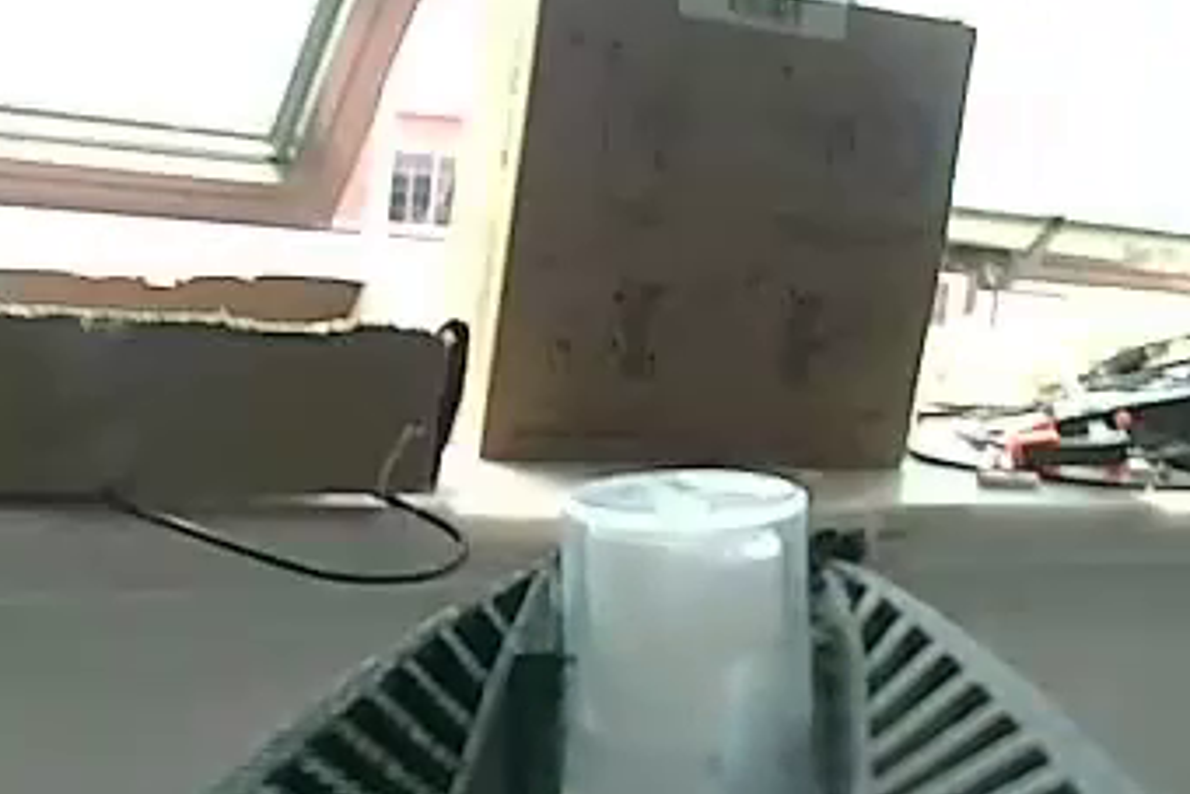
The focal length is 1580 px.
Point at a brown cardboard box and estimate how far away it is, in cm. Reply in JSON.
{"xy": [705, 166], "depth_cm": 56.5}
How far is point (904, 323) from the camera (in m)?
0.612
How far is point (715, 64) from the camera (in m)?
0.561
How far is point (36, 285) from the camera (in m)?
0.503
